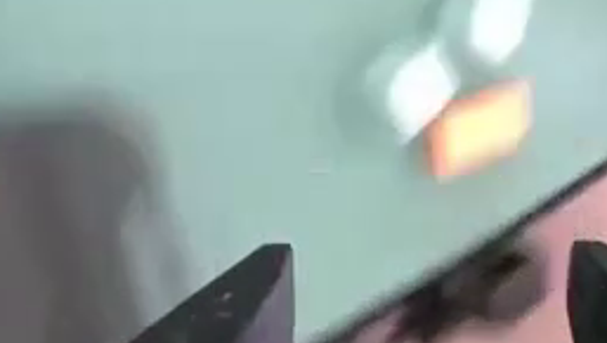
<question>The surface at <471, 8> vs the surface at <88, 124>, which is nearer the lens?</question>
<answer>the surface at <88, 124></answer>
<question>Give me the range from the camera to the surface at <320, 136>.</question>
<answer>about 35.9 cm</answer>
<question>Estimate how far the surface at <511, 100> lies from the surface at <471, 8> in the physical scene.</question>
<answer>about 6.3 cm</answer>
